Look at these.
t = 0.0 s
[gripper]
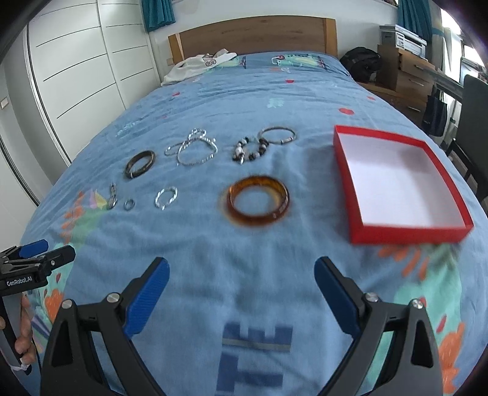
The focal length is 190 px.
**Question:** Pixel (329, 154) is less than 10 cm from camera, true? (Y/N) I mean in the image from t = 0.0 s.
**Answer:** N

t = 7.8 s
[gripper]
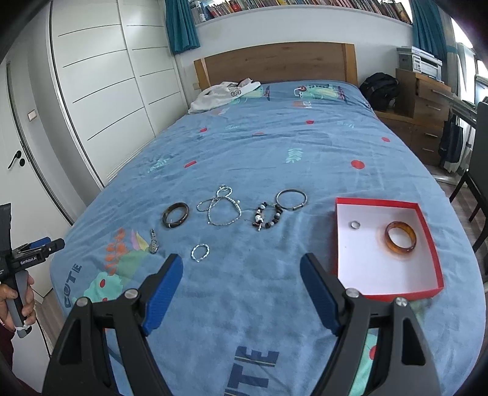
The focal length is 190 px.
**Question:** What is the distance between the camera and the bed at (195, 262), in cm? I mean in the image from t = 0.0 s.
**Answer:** I'd estimate 18.8 cm.

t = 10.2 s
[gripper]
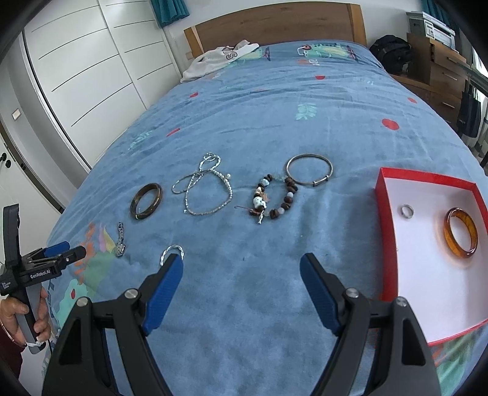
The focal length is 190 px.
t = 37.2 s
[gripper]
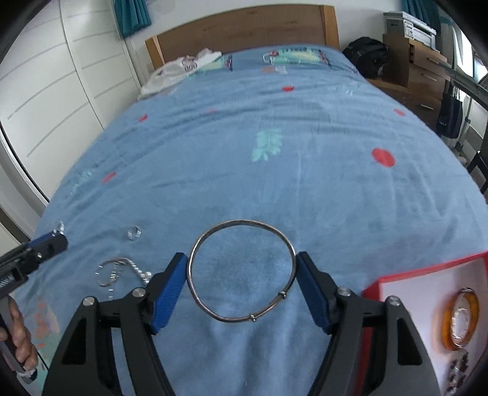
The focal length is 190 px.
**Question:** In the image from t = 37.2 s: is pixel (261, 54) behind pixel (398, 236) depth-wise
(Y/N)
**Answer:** Y

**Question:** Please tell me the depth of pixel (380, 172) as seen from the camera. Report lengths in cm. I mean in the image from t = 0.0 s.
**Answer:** Estimated at 23.6 cm.

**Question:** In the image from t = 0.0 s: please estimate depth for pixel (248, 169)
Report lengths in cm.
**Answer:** Somewhere near 26.8 cm.

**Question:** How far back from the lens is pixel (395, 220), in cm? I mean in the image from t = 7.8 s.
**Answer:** 28.6 cm or so.

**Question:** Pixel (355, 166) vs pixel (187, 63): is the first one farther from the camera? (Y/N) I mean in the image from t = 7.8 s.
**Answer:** N

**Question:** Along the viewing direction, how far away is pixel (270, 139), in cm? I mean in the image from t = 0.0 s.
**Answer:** Pixel (270, 139) sits about 32.7 cm away.

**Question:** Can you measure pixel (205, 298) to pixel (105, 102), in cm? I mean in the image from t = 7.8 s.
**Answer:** My estimate is 143.2 cm.

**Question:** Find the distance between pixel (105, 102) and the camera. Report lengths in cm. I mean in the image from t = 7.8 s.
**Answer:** Close to 92.6 cm.

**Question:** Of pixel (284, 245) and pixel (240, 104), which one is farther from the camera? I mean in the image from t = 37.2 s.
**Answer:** The farther one is pixel (240, 104).

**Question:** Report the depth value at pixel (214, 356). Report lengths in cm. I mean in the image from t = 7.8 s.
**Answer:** Depth: 20.9 cm.

